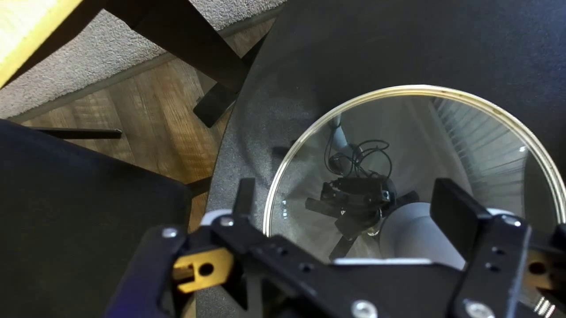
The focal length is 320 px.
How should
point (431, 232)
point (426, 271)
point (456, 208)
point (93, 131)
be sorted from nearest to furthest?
point (426, 271) < point (456, 208) < point (431, 232) < point (93, 131)

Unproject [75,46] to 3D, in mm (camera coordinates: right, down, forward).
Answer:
(-756, -411, 1174)

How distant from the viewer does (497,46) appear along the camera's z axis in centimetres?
29.3

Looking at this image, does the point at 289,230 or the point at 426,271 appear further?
the point at 289,230

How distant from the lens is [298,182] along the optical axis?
312mm

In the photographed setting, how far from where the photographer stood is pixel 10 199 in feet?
2.108

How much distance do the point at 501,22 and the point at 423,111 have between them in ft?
0.344

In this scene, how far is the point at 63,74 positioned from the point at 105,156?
2.477 feet

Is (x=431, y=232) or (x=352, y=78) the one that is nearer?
(x=431, y=232)

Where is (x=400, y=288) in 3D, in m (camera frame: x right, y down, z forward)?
(0.031, 0.034, 0.086)

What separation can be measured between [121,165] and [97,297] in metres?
0.271

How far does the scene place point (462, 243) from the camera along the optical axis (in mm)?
134

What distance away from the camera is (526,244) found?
3.89 inches

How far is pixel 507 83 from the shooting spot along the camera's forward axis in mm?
294

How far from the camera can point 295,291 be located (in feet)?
0.258

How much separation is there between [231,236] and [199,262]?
0.016 m

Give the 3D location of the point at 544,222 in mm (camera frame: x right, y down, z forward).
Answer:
(231, 55, 288)

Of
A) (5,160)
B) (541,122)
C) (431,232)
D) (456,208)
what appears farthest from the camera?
(5,160)

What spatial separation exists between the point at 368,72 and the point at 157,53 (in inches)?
41.25

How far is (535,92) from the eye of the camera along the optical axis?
11.47 inches

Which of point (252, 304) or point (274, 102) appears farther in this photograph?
point (274, 102)

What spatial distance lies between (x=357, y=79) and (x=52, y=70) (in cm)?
129.9

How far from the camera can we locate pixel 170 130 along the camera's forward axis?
1.171 m
